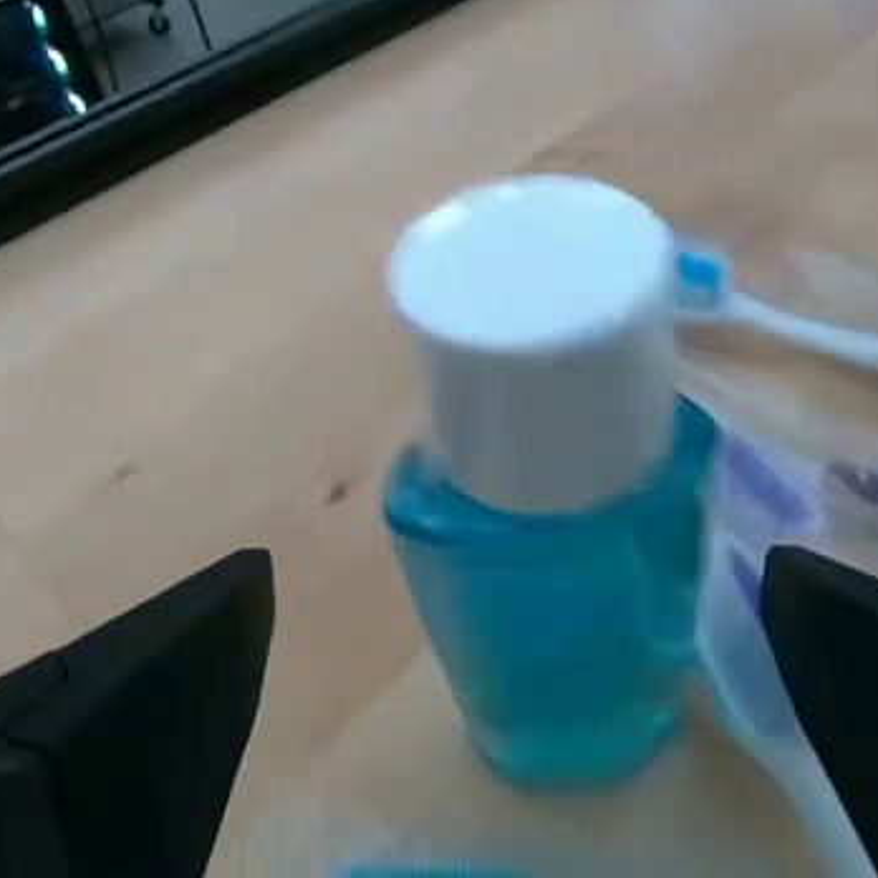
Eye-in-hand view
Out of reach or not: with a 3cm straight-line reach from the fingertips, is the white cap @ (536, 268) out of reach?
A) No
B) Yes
B)
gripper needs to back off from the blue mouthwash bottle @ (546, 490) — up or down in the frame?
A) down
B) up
A)
